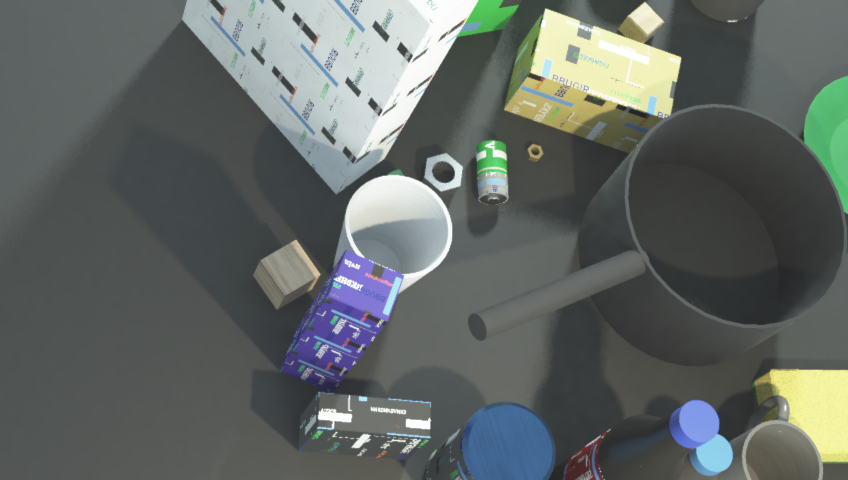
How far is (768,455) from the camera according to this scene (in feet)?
4.317

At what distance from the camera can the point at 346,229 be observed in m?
1.219

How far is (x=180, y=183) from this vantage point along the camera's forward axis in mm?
1307

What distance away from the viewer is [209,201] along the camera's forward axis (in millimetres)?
1308

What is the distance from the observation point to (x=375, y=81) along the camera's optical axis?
117.6cm

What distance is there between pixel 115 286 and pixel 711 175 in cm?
54.9

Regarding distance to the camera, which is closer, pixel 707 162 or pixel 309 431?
pixel 309 431

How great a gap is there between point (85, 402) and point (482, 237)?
36.6 cm

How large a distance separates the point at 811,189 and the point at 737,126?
0.275ft

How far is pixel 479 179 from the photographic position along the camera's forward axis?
136.6cm

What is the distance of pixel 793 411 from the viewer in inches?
52.69

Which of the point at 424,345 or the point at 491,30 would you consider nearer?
the point at 424,345

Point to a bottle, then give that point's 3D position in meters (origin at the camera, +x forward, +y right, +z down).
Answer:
(643, 447), at (1.142, 0.158, 0.150)

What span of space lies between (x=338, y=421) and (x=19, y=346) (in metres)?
0.256

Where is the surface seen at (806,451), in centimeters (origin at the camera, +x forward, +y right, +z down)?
(126.8, 30.7, 17.0)

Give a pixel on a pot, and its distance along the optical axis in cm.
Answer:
(704, 237), 141.9 cm

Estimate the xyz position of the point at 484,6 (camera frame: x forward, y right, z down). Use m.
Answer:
(1.387, 0.053, -0.205)

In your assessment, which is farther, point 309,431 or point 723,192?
point 723,192

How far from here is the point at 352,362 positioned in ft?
3.945
